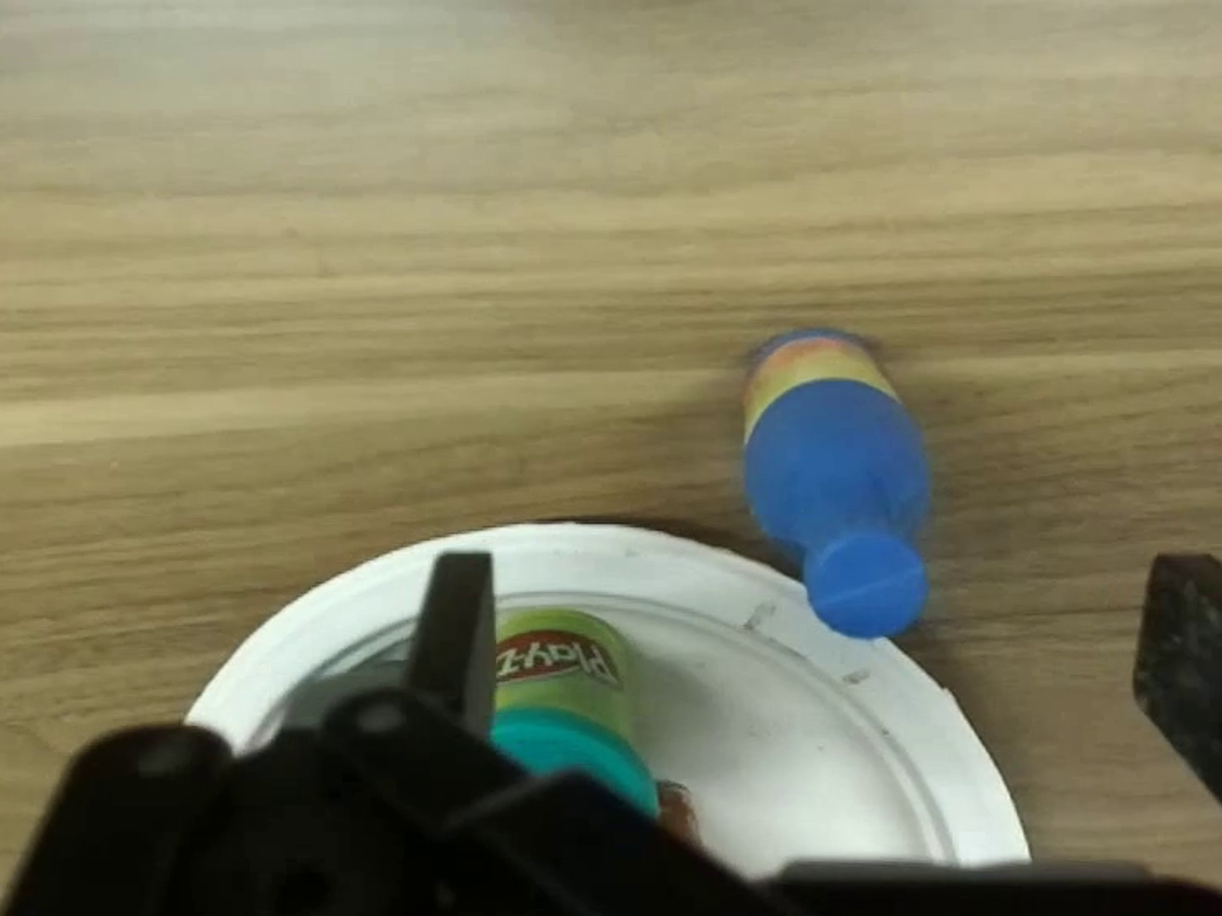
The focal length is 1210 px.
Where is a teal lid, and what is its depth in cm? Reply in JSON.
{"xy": [556, 741], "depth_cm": 23.8}
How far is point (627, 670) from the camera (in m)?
0.29
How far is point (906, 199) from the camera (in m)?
0.26
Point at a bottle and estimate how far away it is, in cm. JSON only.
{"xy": [834, 457], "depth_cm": 19.8}
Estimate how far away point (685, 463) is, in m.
0.28
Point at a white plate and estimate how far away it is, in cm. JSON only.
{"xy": [806, 729], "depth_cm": 29.5}
